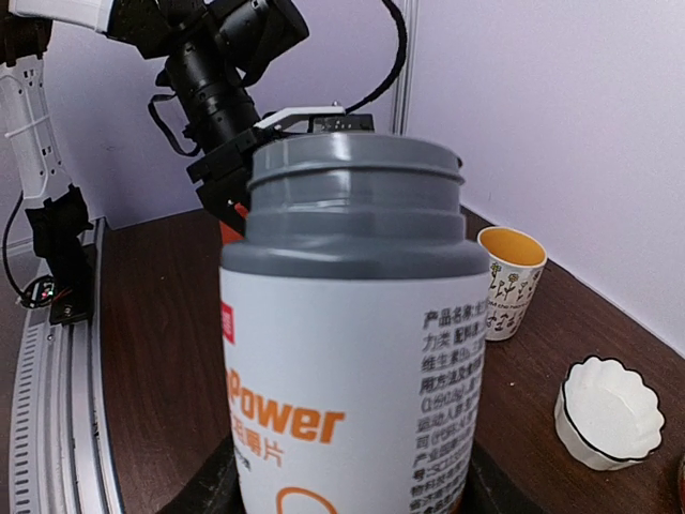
Q1. Of pixel (191, 410) and pixel (467, 157), which one is farther from the camera? Reply in plain English.
A1. Looking at pixel (467, 157) and pixel (191, 410), the one further back is pixel (467, 157).

Q2. From pixel (110, 484), how far is pixel (414, 118)? Report lengths in m. Reply in plain English.
A2. The vector from pixel (110, 484) to pixel (414, 118) has a length of 0.921 metres.

Q3. Distance, pixel (510, 426) to pixel (191, 410)? Report lengths in m. Reply in plain English.
A3. The 3D distance between pixel (510, 426) and pixel (191, 410) comes to 0.326 metres.

